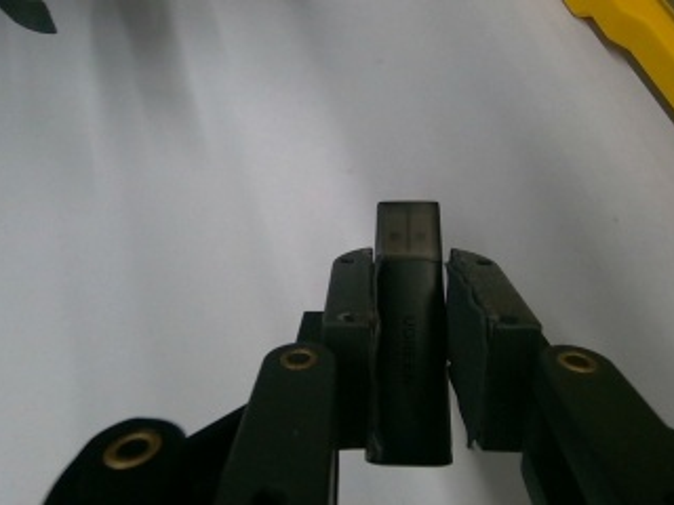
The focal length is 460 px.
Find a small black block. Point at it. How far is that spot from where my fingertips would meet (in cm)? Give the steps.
Where the fingertips would meet: pixel (402, 279), depth ≈ 11.2 cm
Small black block: pixel (407, 337), depth ≈ 9.0 cm
Ahead = object depth - fingertip depth = 9.0 - 11.2 = -2.2 cm
Right of the fingertips ≈ -0.1 cm
Down from the fingertips ≈ 1.0 cm
Total distance = √(ahead² + right² + down²) = √((-2.2)² + (-0.1)² + 1.0²) = 2.4 cm
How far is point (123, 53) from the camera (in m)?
0.230
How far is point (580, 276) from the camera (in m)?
0.167
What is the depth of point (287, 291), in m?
0.176
